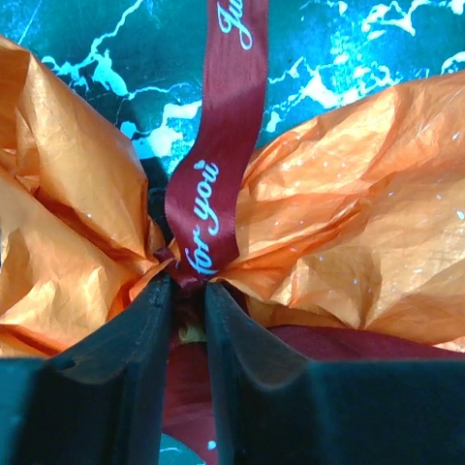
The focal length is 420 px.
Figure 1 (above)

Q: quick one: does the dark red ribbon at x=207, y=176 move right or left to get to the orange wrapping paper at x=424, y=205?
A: right
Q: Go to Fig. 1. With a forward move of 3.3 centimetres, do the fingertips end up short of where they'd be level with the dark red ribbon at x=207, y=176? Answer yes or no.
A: no
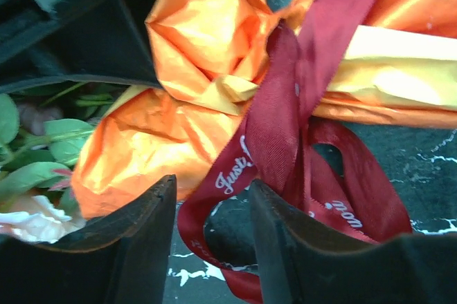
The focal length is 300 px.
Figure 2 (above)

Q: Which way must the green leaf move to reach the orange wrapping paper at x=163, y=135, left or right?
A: right
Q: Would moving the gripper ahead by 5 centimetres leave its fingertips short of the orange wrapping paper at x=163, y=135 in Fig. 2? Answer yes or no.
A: no
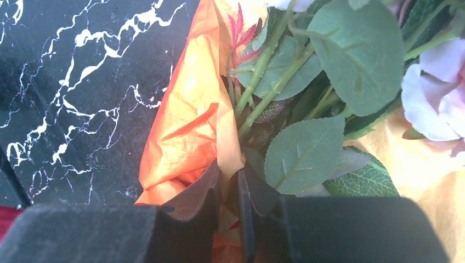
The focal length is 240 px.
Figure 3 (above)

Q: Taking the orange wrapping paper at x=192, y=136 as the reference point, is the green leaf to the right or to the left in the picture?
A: right
